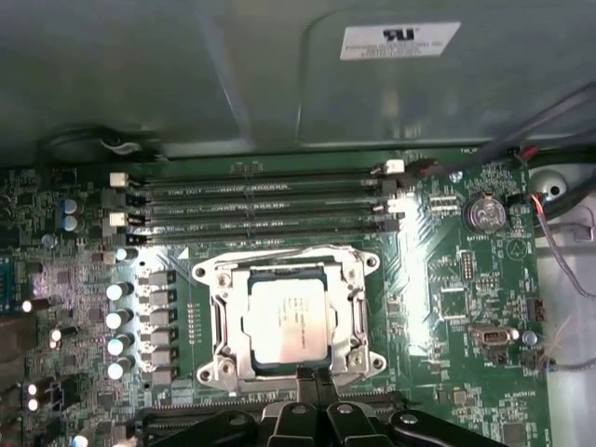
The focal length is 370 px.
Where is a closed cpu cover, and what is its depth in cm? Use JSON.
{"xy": [355, 300], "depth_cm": 19.7}
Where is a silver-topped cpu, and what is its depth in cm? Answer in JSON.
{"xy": [287, 319], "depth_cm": 19.3}
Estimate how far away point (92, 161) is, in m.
0.201
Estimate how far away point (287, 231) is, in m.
0.201
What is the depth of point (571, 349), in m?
0.220
